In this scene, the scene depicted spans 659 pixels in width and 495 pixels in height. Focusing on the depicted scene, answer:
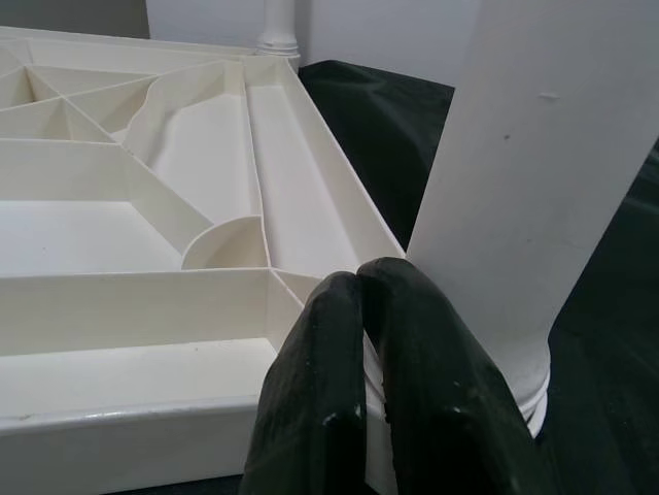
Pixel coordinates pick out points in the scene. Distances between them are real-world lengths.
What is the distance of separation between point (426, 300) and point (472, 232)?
2.2cm

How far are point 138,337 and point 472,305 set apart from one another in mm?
102

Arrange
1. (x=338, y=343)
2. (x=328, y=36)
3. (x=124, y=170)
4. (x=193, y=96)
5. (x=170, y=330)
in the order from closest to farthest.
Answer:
(x=338, y=343) < (x=170, y=330) < (x=124, y=170) < (x=193, y=96) < (x=328, y=36)

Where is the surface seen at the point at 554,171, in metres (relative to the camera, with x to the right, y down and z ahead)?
(0.041, -0.013, 0.075)

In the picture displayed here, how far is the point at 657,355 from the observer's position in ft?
0.65

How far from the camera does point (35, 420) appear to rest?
0.08 metres

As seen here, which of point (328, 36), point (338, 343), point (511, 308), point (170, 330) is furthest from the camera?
point (328, 36)

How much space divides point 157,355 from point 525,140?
0.391 ft

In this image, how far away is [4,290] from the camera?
0.378ft

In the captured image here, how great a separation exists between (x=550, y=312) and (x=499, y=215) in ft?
0.09

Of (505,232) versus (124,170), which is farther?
(124,170)

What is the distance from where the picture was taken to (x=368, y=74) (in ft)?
1.60

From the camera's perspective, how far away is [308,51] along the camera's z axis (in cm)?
48.7

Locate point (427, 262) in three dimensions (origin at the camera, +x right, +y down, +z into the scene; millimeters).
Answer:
(22, 4, 95)

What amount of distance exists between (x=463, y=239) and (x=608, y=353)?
0.16m

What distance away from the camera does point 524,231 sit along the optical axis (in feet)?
0.27

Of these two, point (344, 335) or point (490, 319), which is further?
point (490, 319)

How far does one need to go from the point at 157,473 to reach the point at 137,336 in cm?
4.6

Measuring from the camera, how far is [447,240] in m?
0.09

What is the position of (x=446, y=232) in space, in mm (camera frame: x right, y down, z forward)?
(25, -2, 90)

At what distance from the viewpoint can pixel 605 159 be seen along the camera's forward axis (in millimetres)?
73

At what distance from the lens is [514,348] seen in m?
0.10

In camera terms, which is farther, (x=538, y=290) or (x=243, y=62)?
(x=243, y=62)
